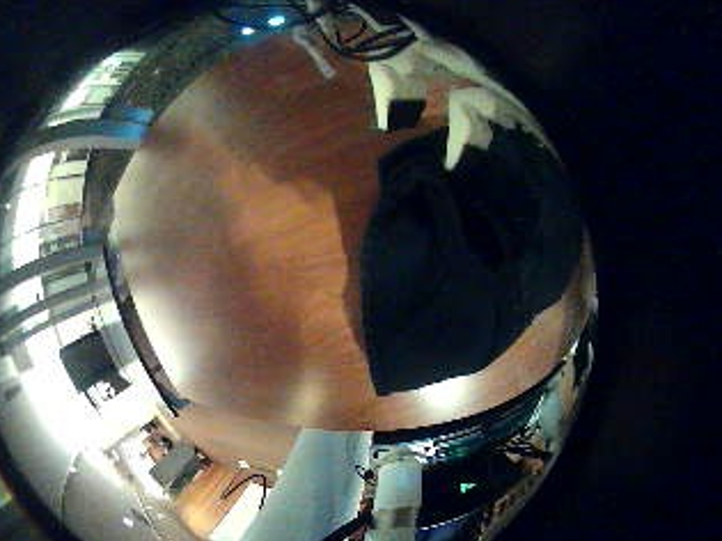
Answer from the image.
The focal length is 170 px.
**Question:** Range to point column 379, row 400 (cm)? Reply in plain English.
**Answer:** The camera is separated from point column 379, row 400 by 16.3 cm.

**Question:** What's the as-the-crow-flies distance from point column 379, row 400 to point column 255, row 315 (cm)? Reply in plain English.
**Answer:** Between point column 379, row 400 and point column 255, row 315, the distance is 16.7 cm.

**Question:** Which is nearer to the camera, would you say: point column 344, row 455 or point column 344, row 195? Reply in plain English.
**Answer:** Depth-wise, of point column 344, row 455 and point column 344, row 195, the nearer is point column 344, row 195.

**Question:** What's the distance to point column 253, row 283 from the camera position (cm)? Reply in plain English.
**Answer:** The camera is separated from point column 253, row 283 by 14.7 cm.

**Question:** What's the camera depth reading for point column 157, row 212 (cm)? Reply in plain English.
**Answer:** The camera's distance to point column 157, row 212 comes out to 13.2 cm.

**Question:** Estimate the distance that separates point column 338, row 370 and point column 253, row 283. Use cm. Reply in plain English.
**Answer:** Point column 338, row 370 and point column 253, row 283 sit about 12.7 cm from each other.

